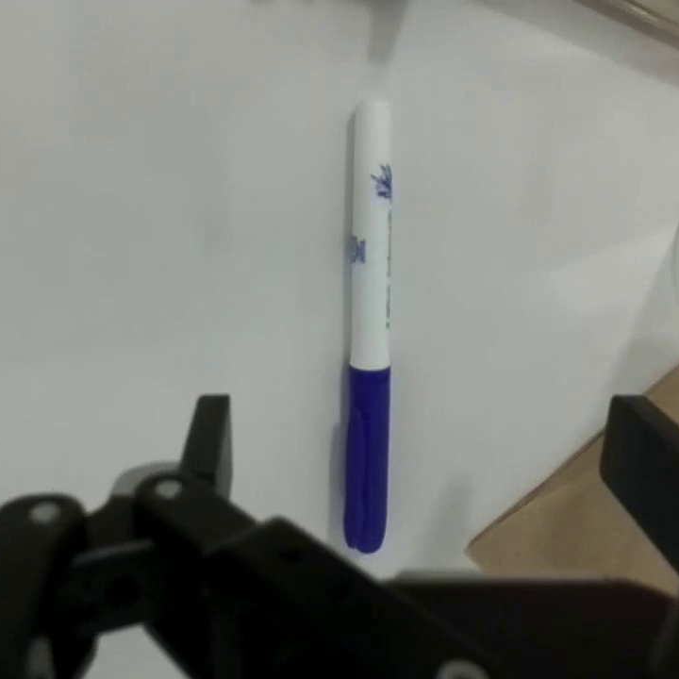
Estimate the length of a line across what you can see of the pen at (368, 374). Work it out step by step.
Actual size ≈ 13.7 cm
Edges: (365, 552), (373, 99)
Apparent size = √((373 − 365)² + (552 − 99)²) = 453 px
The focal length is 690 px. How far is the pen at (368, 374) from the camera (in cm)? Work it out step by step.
Depth = focal length × actual size / apparent size = 690 × 13.7 / 453 = 20.9 cm
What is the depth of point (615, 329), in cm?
21.6
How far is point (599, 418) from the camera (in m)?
0.226
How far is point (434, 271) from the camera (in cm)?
20.3
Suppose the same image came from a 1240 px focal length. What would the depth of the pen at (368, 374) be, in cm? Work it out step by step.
Depth = focal length × actual size / apparent size = 1240 × 13.7 / 453 = 37.5 cm
